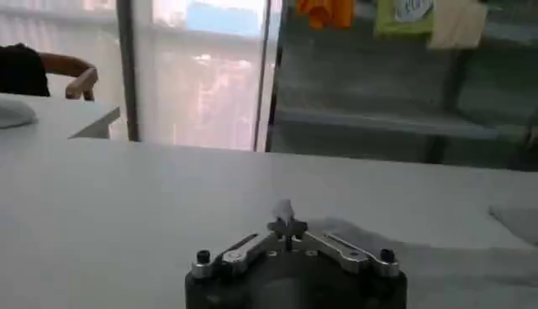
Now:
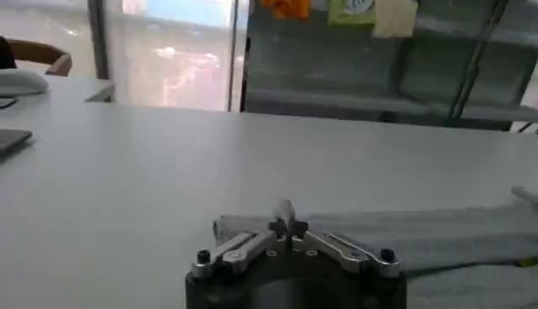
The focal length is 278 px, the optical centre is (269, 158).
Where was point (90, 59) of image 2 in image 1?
[118, 71]
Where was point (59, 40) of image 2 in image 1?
[88, 53]
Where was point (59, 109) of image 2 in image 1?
[29, 151]
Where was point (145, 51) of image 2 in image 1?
[173, 65]
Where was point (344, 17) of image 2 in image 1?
[394, 25]
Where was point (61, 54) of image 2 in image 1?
[87, 67]
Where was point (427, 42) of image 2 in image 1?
[492, 52]
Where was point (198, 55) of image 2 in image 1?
[227, 68]
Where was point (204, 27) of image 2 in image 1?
[234, 38]
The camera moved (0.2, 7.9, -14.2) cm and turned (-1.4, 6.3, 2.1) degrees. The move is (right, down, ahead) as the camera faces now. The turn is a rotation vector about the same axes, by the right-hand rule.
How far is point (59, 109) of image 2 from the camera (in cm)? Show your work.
In image 1: (29, 151)
Lens distortion: small
Without the rotation = (29, 151) rotated by (1.4, -6.3, -2.1) degrees = (-31, 153)
Shift in x = -31 - 59 = -90 px
Pixels from centre = -31 - 269 = -300 px
Depth = (focal length · move right - pixels from centre · move ahead) / shift = (278 · 0.2 - (-300) · (-14.2)) / (-90) = (55.6 - 4260) / (-90) = -4204.4 / (-90) = 46.7 cm
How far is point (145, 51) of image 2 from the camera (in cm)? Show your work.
In image 1: (173, 65)
Lens distortion: small
Without the rotation = (173, 65) rotated by (1.4, -6.3, -2.1) degrees = (133, 57)
Shift in x = 133 - 145 = -12 px
Pixels from centre = 133 - 269 = -136 px
Depth = (focal length · move right - pixels from centre · move ahead) / shift = (278 · 0.2 - (-136) · (-14.2)) / (-12) = (55.6 - 1931.2) / (-12) = -1875.6 / (-12) = 156.3 cm
